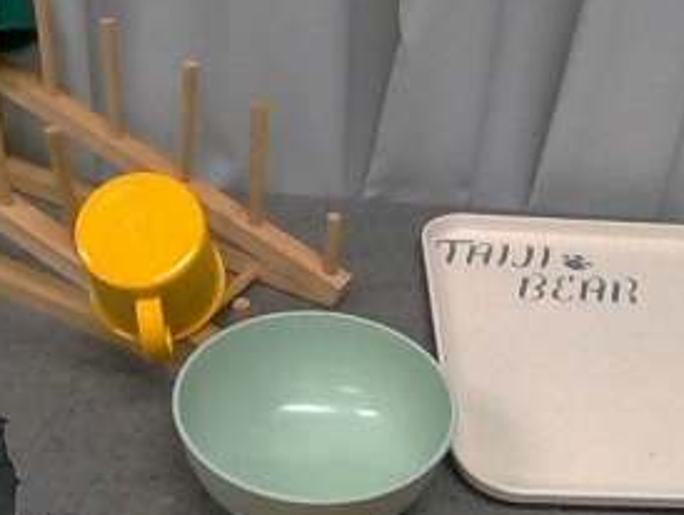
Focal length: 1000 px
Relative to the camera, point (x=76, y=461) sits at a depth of 51 centimetres.
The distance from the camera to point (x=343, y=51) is 70 centimetres.
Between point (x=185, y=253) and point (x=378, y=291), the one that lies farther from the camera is point (x=378, y=291).
